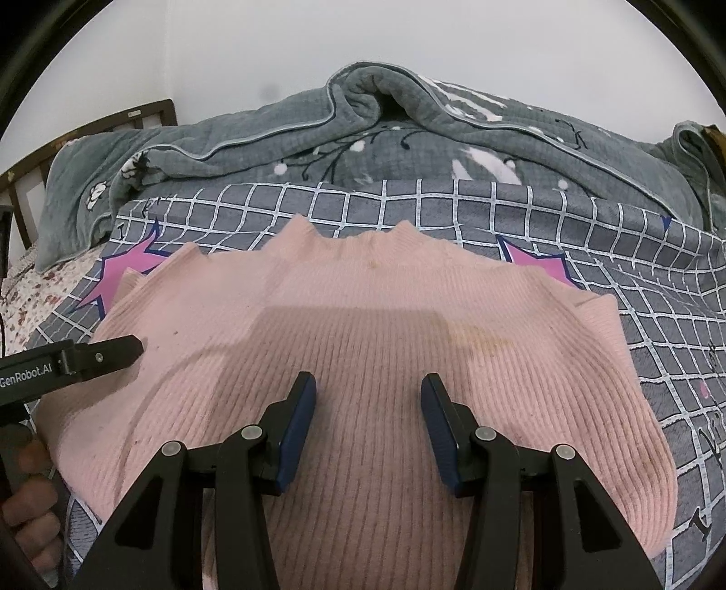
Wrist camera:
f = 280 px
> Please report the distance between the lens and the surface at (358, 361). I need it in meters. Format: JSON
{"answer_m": 0.133}
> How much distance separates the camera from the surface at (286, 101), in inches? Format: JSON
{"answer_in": 14.4}
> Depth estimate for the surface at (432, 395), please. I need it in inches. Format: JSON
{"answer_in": 4.0}
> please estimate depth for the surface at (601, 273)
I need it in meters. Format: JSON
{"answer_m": 0.218}
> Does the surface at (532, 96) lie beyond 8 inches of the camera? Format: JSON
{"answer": true}
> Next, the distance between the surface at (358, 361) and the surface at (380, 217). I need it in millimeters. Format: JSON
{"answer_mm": 216}
